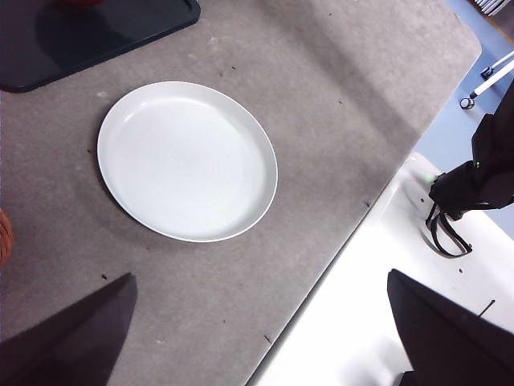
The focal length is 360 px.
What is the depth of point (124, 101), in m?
0.374
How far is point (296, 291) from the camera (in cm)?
38.5
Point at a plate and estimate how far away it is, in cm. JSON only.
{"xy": [186, 160], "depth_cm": 39.0}
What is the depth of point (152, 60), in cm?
42.9
